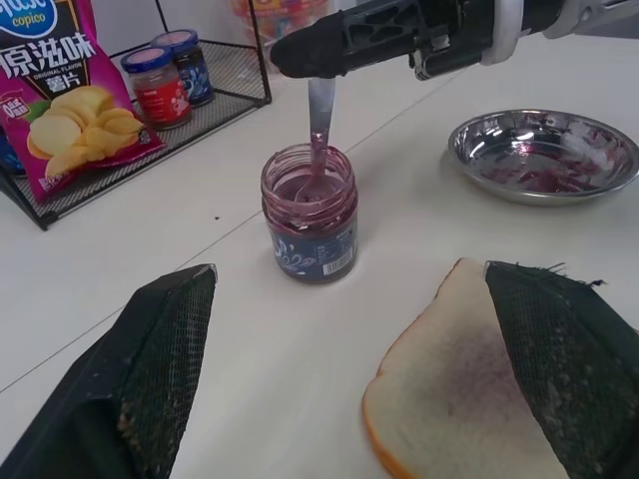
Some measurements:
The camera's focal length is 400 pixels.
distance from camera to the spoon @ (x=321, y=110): 9.1 inches
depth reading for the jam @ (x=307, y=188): 8.8 inches
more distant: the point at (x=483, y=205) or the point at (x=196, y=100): The point at (x=196, y=100)
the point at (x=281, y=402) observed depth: 8.2 inches
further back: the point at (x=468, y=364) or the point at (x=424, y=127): The point at (x=424, y=127)
